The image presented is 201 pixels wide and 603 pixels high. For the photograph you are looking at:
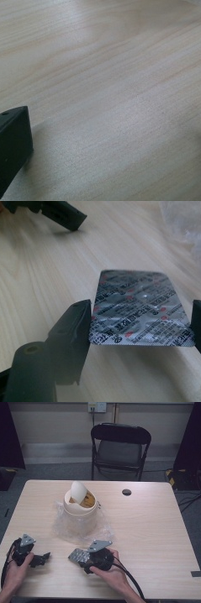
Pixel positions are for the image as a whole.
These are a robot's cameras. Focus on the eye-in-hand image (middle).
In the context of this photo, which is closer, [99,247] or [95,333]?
[95,333]

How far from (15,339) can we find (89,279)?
7.8 cm

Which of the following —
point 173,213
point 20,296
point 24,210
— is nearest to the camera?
point 20,296

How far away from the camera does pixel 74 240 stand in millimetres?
205

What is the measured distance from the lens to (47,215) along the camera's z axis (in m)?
0.194

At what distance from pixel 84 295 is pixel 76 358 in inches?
3.64

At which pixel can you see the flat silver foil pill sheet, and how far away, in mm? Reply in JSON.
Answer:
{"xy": [137, 310], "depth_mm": 98}

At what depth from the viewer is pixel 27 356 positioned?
64 mm

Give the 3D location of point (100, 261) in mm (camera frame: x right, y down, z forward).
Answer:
(0, -39, 183)

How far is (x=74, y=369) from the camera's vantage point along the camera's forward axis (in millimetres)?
74

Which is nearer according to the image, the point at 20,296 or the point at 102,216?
the point at 20,296

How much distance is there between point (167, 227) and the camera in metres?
0.196

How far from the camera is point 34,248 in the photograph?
0.680 feet

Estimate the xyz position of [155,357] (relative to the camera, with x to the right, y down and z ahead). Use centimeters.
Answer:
(3.9, 3.9, 12.4)

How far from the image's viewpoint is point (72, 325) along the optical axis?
0.249ft

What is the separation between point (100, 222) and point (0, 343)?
16.2 centimetres

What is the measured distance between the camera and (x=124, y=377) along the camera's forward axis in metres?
0.121

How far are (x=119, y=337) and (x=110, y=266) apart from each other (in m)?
0.104
